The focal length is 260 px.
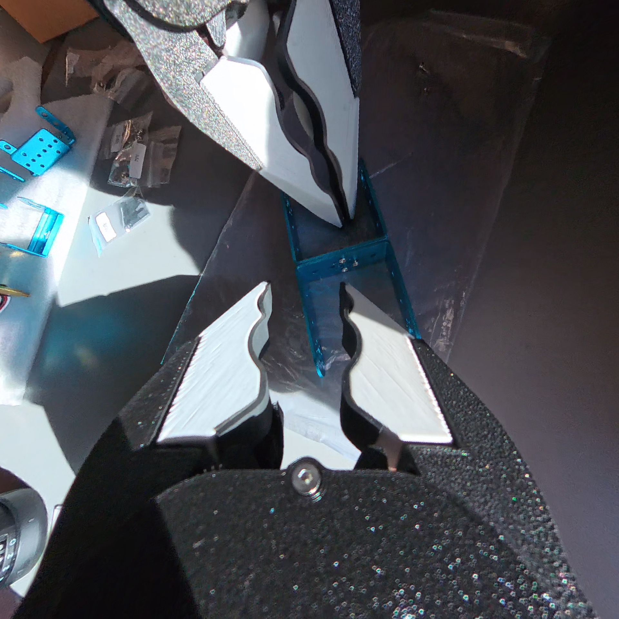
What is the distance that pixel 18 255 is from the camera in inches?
9.61

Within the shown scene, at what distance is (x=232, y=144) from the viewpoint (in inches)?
4.83

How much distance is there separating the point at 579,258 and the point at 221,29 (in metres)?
0.203

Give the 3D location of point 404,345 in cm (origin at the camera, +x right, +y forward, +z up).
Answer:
(3.3, 9.0, -1.3)

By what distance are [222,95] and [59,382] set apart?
0.238 metres

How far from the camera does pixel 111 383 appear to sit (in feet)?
0.637

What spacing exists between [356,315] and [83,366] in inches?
8.80

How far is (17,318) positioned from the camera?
0.226m

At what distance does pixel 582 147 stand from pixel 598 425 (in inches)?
6.16

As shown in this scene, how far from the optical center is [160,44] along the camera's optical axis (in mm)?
98

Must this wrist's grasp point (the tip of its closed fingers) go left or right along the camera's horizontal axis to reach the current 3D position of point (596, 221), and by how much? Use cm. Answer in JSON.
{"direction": "right", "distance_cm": 15.9}

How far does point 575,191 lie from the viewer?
0.150 meters

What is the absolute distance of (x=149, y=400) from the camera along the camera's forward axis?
71 millimetres

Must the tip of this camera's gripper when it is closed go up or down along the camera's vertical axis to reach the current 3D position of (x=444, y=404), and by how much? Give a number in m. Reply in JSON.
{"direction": "down", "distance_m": 0.040}

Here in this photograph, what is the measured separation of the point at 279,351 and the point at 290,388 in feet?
0.079

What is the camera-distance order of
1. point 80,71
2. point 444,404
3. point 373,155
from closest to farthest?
1. point 444,404
2. point 373,155
3. point 80,71

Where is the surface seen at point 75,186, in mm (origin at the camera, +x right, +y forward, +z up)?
(-226, 251, 119)

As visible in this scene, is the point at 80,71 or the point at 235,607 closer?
the point at 235,607

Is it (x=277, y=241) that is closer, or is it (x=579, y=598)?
(x=579, y=598)

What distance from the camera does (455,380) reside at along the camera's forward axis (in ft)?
0.255

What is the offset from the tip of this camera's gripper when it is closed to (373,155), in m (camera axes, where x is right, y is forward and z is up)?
(0.046, 0.034, 0.096)

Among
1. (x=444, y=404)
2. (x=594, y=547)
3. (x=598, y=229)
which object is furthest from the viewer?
(x=598, y=229)

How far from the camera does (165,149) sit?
9.26 inches

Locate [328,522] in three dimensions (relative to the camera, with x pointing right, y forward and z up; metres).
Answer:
(0.003, 0.045, -0.037)

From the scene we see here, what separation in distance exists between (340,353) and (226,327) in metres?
0.083

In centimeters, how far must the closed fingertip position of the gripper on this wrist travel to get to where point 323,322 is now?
2.9
